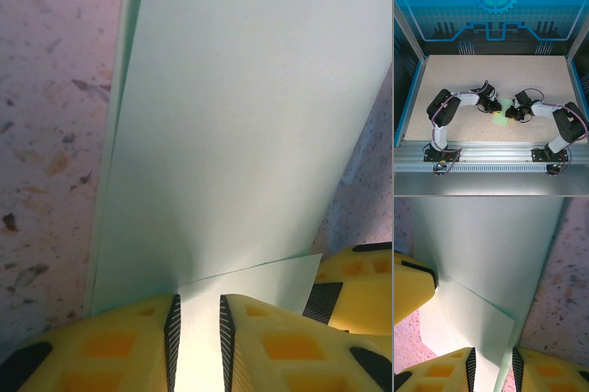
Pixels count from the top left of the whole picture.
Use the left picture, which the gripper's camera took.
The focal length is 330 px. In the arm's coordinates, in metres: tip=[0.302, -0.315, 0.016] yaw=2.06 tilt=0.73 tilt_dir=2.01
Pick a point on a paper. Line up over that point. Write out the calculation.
Paper: pixel (246, 135)
Spot straight below the gripper: (185, 295)
Error right in the picture ≈ 0.021 m
Error up in the picture ≈ 0.044 m
Picture right, in the arm's axes = (cos(yaw), sin(yaw)) = (cos(2.06), sin(2.06)) = (-0.470, 0.883)
Picture up, in the arm's axes = (-sin(yaw), cos(yaw)) = (-0.883, -0.470)
Move = error right * picture right + error up * picture up = 0.021 * (-0.470, 0.883) + 0.044 * (-0.883, -0.470) = (-0.049, -0.002) m
Goal = tip + move = (0.302, -0.315) + (-0.049, -0.002) = (0.253, -0.317) m
Distance to move = sqrt((-0.049)^2 + (-0.002)^2) = 0.049 m
Lined up to begin with (within 0.02 m)? 0.049 >= 0.02, so no
